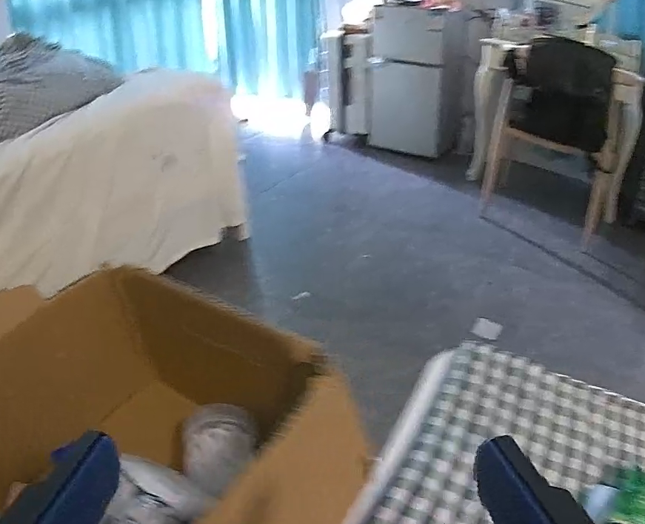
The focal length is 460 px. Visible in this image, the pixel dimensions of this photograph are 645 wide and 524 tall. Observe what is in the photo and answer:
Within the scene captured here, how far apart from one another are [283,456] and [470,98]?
98.37 inches

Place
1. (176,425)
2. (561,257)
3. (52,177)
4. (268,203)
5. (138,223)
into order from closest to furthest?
(176,425)
(52,177)
(138,223)
(561,257)
(268,203)

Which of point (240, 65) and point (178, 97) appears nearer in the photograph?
point (178, 97)

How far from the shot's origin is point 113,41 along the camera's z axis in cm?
247.5

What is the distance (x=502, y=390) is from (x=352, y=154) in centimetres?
214.3

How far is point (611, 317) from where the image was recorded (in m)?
1.273

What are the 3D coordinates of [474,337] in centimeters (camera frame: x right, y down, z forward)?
(42.4, 20.2, 121.3)

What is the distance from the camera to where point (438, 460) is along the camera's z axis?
33.0cm

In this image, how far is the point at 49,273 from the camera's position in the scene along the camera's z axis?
3.156 feet

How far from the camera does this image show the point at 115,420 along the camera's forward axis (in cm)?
40.0

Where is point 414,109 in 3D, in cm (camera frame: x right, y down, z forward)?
(47.4, -79.1, 223.4)

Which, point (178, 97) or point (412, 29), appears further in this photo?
point (412, 29)

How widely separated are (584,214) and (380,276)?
114.6cm

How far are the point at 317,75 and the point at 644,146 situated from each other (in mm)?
2005

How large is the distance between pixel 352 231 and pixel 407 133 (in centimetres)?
90.1

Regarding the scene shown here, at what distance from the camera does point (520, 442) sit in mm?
339

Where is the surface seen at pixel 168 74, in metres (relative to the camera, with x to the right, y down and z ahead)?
(-0.502, -0.638, 1.378)

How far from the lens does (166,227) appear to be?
1.280m

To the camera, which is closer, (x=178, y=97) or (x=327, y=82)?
(x=178, y=97)

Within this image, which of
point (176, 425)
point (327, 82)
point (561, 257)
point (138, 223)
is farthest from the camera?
point (327, 82)

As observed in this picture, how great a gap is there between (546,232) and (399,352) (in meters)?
0.972

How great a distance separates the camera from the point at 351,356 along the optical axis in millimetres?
1167

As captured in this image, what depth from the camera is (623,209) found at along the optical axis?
184.1 cm
